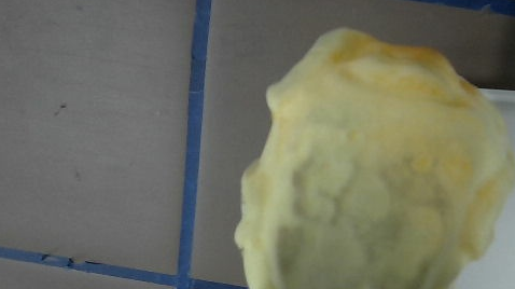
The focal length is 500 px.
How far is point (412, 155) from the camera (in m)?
0.124
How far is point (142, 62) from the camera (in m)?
0.335
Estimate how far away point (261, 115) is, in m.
0.342
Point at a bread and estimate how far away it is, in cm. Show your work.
Location: (375, 218)
Edge pixels: (242, 196), (468, 263)
Apparent size = √((468 − 242)² + (263 − 196)²) = 236 px
Physical size ≈ 6.4 cm
Depth = focal length × physical size / apparent size = 500 × 6.4 / 236 = 13.6 cm
